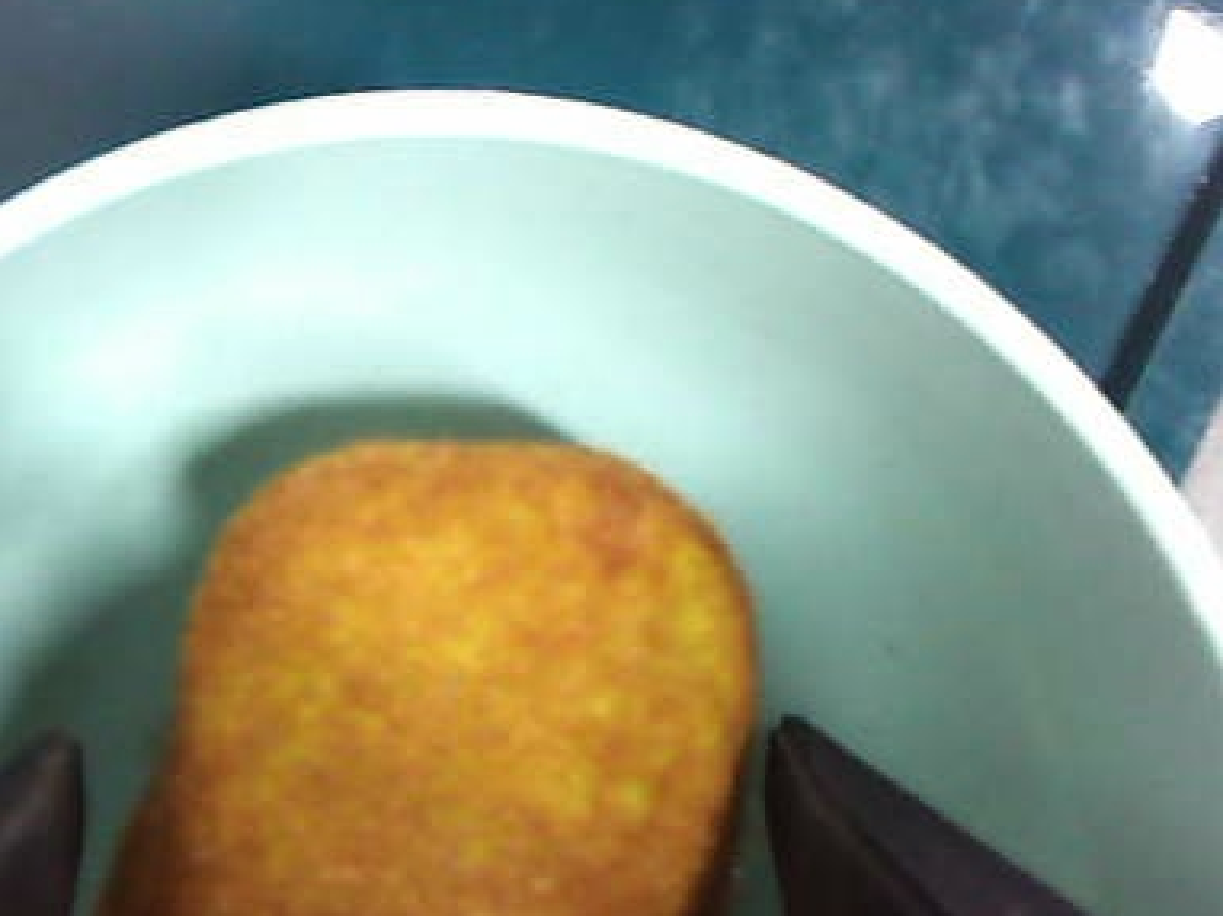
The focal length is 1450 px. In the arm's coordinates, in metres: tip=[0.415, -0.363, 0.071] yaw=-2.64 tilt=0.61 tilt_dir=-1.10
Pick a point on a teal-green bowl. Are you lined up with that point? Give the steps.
Teal-green bowl: at (984, 482)
Where the gripper would land if lowered straight down: (442, 767)
Gap right in the picture ≈ 0.045 m
Gap up in the picture ≈ 0.022 m
Picture right, in the arm's axes = (cos(yaw), sin(yaw)) = (cos(-2.64), sin(-2.64)) = (-0.877, -0.481)
Picture up, in the arm's axes = (-sin(yaw), cos(yaw)) = (0.481, -0.877)
Move = gap right · picture right + gap up · picture up = 0.045 · (-0.877, -0.481) + 0.022 · (0.481, -0.877) = (-0.029, -0.041) m
Target = tip + move = (0.415, -0.363) + (-0.029, -0.041) = (0.386, -0.404) m
Distance to move = √((-0.029)² + (-0.041)²) = 0.050 m
Lined up (within 0.02 m)? 0.050 ≥ 0.02, so no
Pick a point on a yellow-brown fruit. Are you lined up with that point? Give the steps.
Yellow-brown fruit: at (424, 837)
Where the gripper would land if lowered straight down: (442, 767)
Gap right in the picture ≈ -0.001 m
Gap up in the picture ≈ -0.006 m
Picture right, in the arm's axes = (cos(yaw), sin(yaw)) = (cos(-2.64), sin(-2.64)) = (-0.877, -0.481)
Picture up, in the arm's axes = (-sin(yaw), cos(yaw)) = (0.481, -0.877)
Move = gap right · picture right + gap up · picture up = -0.001 · (-0.877, -0.481) + (-0.006) · (0.481, -0.877) = (-0.002, 0.006) m
Target = tip + move = (0.415, -0.363) + (-0.002, 0.006) = (0.413, -0.357) m
Distance to move = √((-0.002)² + 0.006²) = 0.006 m
Lined up (within 0.02 m)? 0.006 < 0.02, so yes
